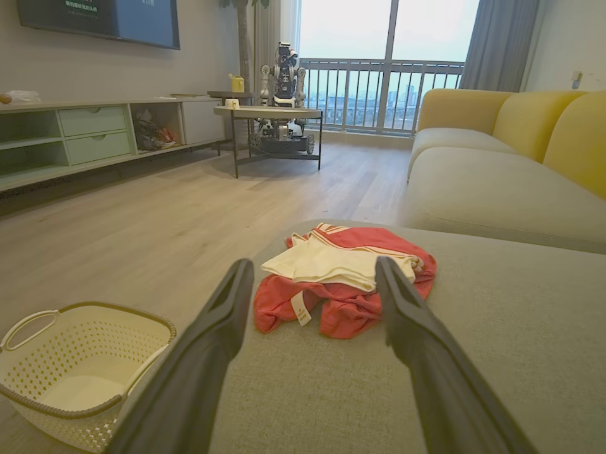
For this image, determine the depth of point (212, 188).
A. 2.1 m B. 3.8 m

A.

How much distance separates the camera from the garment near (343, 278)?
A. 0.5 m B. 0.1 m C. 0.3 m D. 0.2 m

C.

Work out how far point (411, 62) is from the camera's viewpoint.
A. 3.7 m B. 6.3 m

A.

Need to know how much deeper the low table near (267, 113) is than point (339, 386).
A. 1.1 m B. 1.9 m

B.

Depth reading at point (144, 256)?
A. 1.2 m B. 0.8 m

A.

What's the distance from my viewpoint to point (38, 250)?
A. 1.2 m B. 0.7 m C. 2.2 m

A.

